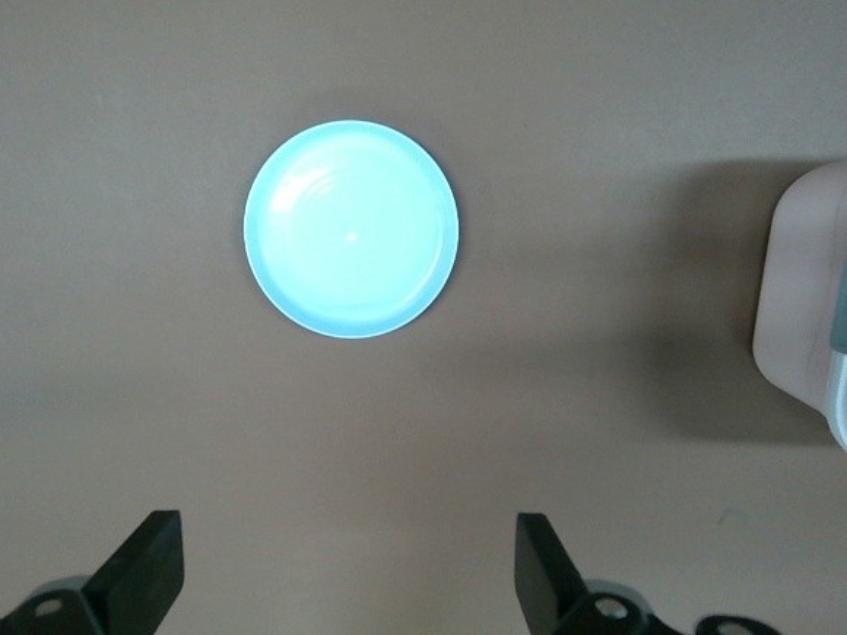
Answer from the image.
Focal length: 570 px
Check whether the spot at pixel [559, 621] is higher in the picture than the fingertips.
No.
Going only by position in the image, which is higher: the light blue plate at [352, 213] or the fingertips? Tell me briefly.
The light blue plate at [352, 213] is higher in the image.
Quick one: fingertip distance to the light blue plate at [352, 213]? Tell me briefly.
The fingertips are 0.369 m from the light blue plate.
